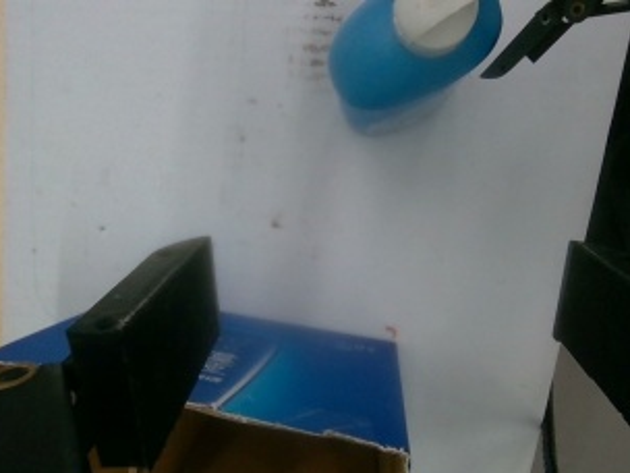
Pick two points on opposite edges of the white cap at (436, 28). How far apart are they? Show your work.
True size ~ 2.9 cm
Edge pixels: (396, 28), (471, 28)
Apparent size = 471 - 396 = 75 px
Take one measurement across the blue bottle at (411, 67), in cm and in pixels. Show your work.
True size ~ 6.9 cm
Edge pixels: (330, 67), (473, 67)
Apparent size = 473 - 330 = 143 px
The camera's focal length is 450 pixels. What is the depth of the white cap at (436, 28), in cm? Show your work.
Depth = focal length * true size / apparent size = 450 * 2.9 / 75 = 17.4 cm
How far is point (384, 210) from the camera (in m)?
0.378
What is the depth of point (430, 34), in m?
0.177
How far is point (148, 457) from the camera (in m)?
0.076
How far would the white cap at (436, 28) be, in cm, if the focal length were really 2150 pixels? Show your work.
Depth = focal length * true size / apparent size = 2150 * 2.9 / 75 = 83.1 cm
